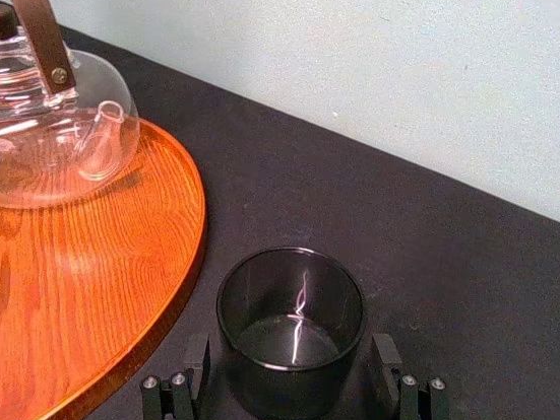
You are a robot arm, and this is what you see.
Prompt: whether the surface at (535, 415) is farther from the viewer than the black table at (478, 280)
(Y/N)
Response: N.

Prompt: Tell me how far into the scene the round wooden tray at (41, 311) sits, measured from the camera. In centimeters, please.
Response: 23.2

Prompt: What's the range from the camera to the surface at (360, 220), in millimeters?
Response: 293

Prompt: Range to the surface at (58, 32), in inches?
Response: 9.3

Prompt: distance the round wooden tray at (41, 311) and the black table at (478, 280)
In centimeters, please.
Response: 26.9

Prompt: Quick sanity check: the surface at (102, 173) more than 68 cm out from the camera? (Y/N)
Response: N.

